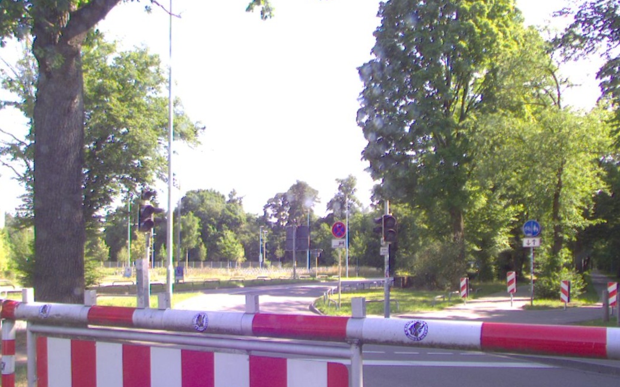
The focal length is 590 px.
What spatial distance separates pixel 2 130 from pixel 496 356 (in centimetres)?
2857

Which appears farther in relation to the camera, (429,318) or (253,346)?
(429,318)

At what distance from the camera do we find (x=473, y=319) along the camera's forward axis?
1867cm

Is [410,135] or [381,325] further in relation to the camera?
[410,135]

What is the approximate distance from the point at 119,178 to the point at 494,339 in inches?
960

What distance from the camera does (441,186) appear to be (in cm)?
3353

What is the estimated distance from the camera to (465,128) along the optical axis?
34.1 m

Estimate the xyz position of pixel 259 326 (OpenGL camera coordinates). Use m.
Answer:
(-1.37, -3.44, -15.56)

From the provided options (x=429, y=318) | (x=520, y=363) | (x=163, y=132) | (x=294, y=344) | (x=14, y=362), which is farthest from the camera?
(x=163, y=132)

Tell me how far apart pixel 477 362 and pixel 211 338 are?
526 centimetres

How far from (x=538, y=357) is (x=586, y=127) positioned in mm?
15179

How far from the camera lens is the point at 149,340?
1114 cm

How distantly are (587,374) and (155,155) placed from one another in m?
21.9

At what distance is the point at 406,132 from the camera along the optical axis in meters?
37.0

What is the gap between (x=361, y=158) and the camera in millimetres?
39282

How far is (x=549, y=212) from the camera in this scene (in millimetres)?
25994

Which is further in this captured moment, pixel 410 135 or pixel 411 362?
pixel 410 135

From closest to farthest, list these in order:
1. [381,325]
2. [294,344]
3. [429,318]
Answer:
[294,344] < [381,325] < [429,318]

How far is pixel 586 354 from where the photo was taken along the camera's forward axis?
1118cm

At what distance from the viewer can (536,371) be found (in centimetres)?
969

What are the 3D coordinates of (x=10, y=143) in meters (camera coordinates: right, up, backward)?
(-14.72, 2.38, -28.19)

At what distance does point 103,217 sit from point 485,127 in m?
19.2

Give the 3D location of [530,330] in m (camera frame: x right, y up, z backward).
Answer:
(5.66, -3.43, -15.44)
